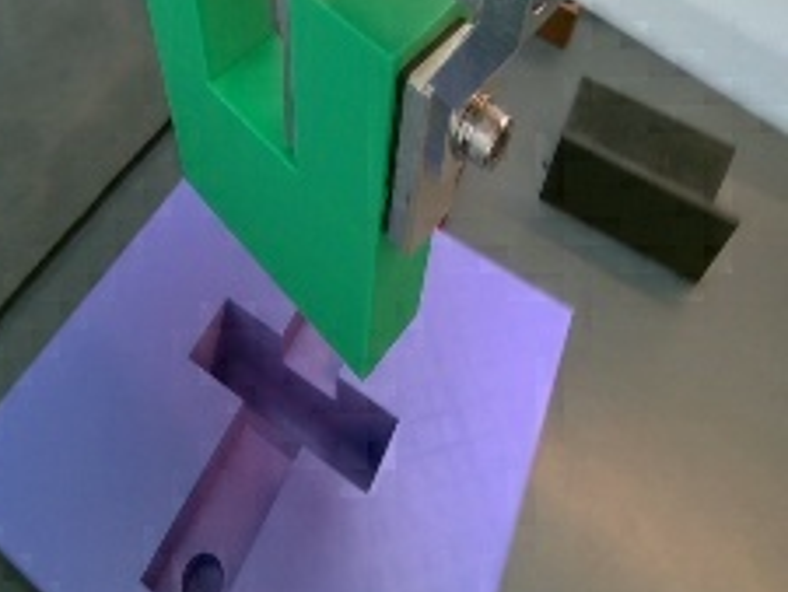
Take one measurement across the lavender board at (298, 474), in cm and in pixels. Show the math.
Physical size ≈ 24.2 cm
Edge pixels: (4, 396), (512, 531)
Size in the image = √((512 − 4)² + (531 − 396)²) = 526 px
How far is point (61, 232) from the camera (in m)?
0.369
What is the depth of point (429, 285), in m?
0.308
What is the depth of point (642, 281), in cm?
38.9
